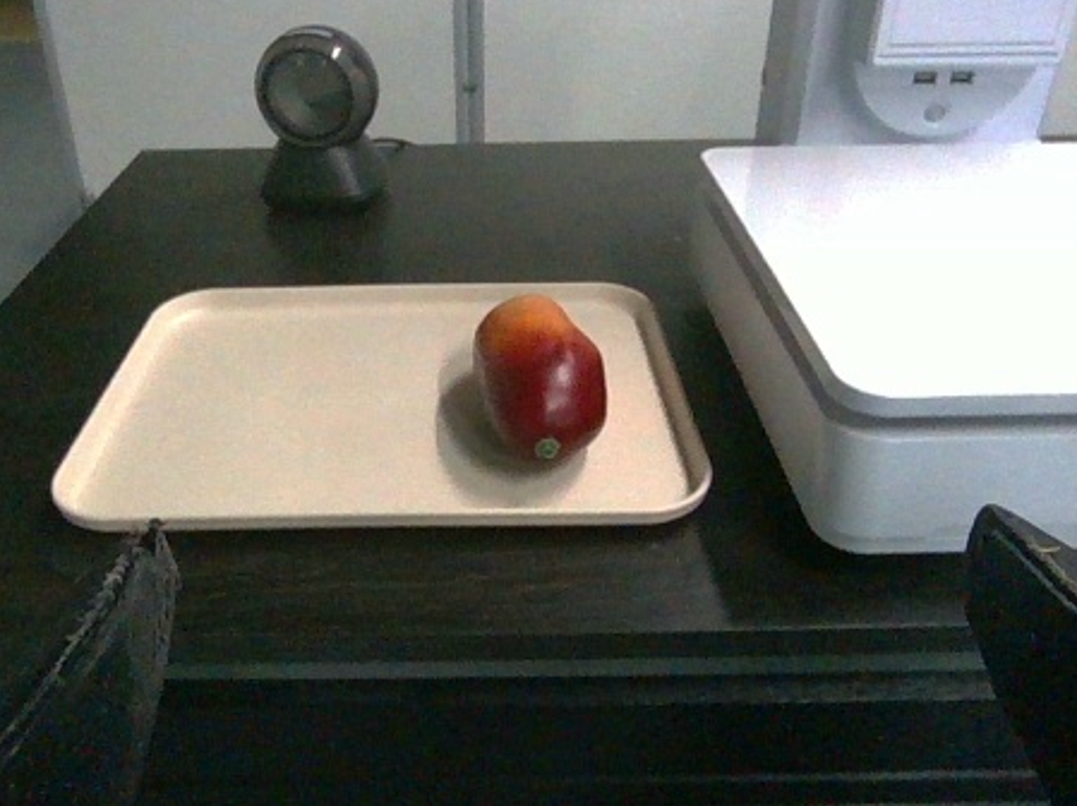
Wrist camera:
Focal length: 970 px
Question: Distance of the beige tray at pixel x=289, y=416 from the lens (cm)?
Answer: From the viewpoint of this photo, the beige tray at pixel x=289, y=416 is 50.2 cm away.

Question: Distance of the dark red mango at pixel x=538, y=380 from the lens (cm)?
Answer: From the viewpoint of this photo, the dark red mango at pixel x=538, y=380 is 43.6 cm away.

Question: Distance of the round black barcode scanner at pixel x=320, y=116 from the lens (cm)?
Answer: From the viewpoint of this photo, the round black barcode scanner at pixel x=320, y=116 is 72.7 cm away.

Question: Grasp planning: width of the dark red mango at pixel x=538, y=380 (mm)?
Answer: For the dark red mango at pixel x=538, y=380, the width is 60 mm.

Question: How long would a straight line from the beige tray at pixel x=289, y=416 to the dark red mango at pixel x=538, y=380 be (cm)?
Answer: The real-world distance between the beige tray at pixel x=289, y=416 and the dark red mango at pixel x=538, y=380 is approximately 14.3 cm.

